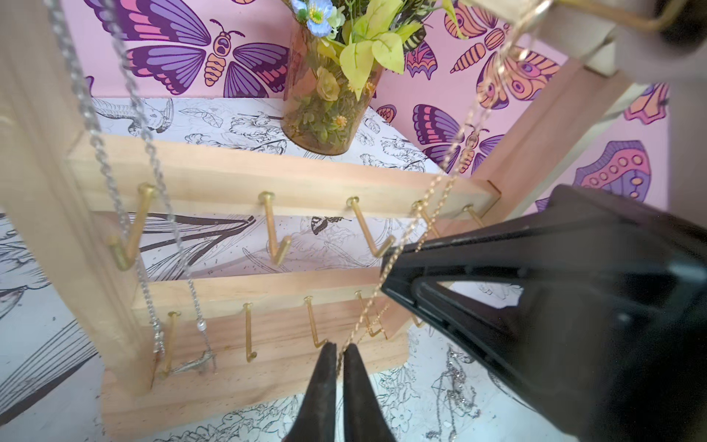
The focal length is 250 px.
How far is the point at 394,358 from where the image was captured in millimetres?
250

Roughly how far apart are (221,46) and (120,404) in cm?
49.7

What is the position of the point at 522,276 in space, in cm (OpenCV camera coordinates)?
(6.0, 1.9, 8.2)

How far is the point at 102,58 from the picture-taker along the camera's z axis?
0.359 meters

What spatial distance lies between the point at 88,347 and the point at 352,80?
33.3cm

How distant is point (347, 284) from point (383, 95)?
64.9 centimetres

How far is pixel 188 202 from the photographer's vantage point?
0.306ft

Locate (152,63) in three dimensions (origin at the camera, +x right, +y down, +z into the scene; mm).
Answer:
(-304, -232, 399)

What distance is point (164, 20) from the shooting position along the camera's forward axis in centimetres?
37.6

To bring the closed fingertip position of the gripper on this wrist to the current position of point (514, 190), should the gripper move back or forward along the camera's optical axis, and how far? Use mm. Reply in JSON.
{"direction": "forward", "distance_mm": 50}

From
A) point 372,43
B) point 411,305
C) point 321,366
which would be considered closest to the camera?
point 321,366

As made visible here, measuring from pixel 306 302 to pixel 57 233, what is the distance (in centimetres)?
12.6

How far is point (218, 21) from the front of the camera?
419mm

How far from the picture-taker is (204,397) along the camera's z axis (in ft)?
0.595

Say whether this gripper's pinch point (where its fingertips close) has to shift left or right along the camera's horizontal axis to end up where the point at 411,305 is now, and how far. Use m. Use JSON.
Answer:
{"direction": "right", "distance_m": 0.030}

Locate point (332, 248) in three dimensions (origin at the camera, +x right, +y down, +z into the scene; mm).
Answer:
(-12, 38, 323)

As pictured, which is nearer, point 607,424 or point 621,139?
point 607,424

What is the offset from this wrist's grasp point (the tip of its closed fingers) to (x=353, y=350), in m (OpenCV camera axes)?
(0.004, -0.006, -0.007)

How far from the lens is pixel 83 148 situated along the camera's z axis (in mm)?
78

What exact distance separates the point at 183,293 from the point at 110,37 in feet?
1.390

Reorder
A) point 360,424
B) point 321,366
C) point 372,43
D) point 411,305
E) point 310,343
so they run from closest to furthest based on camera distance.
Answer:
point 360,424 → point 321,366 → point 411,305 → point 310,343 → point 372,43

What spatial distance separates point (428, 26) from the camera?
0.569 meters

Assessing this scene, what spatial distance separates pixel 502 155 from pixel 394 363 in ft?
0.671

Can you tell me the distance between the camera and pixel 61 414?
0.521 ft

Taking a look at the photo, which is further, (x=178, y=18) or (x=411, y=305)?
(x=178, y=18)

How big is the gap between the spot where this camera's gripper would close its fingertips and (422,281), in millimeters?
42

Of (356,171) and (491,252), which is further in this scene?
(356,171)
